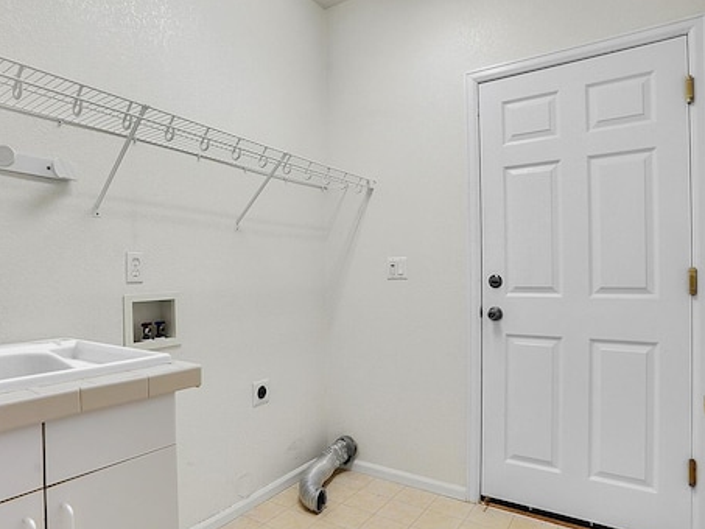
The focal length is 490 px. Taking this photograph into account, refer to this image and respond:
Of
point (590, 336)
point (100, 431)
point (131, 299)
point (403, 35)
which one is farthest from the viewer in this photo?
point (403, 35)

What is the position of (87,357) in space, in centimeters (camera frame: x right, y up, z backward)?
(-75, -26, -131)

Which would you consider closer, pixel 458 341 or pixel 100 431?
pixel 100 431

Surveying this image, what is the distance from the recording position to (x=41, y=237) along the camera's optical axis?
1.43 meters

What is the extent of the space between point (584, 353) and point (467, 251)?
65 centimetres

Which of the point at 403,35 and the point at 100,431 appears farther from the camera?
the point at 403,35

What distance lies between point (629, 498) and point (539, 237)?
3.63 feet

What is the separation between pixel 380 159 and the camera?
2.61 meters

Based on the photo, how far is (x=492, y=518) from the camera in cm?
218

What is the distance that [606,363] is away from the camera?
2.09 meters

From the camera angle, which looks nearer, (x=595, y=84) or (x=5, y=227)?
(x=5, y=227)

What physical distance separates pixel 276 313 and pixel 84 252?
1.02 m

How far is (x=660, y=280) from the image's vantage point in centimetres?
199

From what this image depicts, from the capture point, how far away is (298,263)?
8.40ft

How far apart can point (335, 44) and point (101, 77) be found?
1506 mm

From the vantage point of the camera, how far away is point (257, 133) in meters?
2.32

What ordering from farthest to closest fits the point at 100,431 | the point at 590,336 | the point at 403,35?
1. the point at 403,35
2. the point at 590,336
3. the point at 100,431

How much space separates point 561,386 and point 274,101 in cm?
187

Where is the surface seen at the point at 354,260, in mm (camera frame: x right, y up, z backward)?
(0, 20, -2679)

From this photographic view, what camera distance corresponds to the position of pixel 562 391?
2.17m

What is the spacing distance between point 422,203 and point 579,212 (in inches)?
27.4

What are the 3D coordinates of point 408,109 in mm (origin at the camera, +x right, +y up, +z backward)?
(275, 785, -2535)

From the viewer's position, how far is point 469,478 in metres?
2.33
